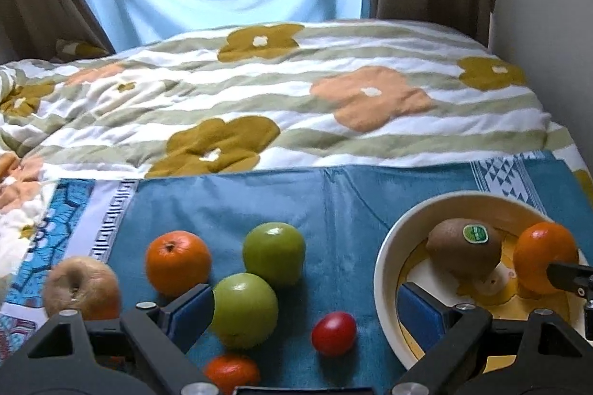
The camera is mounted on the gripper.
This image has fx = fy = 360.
Operator: how far between the red tomato @ column 334, row 335 and the wrinkled brown apple @ column 84, row 283
(in cm) Answer in JSON.
Robot: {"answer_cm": 19.5}
Operator: how far between the kiwi @ column 466, row 247 and the green apple @ column 246, row 310
(in cm) Answer in JSON.
Robot: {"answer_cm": 17.2}
Operator: How broad is the red tomato @ column 334, row 335 (cm)? Answer in JSON.
Robot: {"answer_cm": 3.2}
